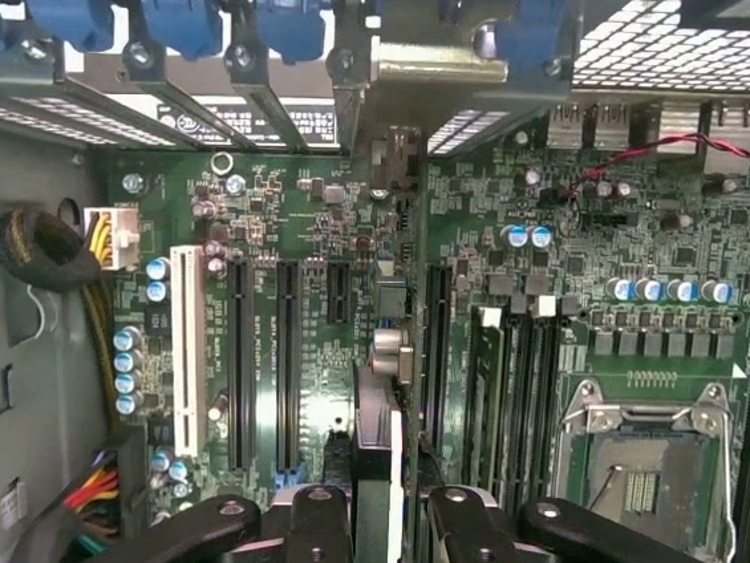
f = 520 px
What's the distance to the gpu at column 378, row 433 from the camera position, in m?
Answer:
0.129 metres
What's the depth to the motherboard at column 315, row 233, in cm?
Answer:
21.5 centimetres
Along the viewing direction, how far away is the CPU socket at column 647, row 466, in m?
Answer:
0.227 metres
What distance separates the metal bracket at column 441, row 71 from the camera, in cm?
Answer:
9.8 centimetres
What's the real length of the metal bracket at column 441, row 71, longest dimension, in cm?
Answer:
2.5 centimetres
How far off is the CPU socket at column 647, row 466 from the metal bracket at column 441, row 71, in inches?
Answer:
8.2 inches
